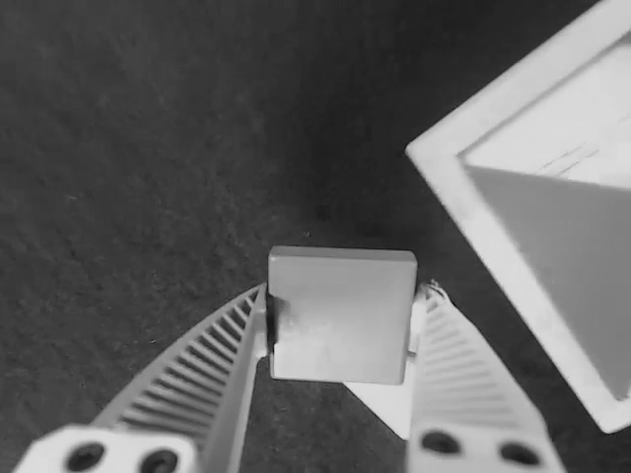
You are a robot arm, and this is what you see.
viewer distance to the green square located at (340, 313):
122mm
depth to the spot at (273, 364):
128mm
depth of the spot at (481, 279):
145mm
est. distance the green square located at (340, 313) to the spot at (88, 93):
103mm
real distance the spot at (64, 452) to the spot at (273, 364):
65mm
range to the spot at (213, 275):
160mm
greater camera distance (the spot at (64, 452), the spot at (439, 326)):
the spot at (439, 326)
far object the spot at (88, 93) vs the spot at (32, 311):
the spot at (32, 311)
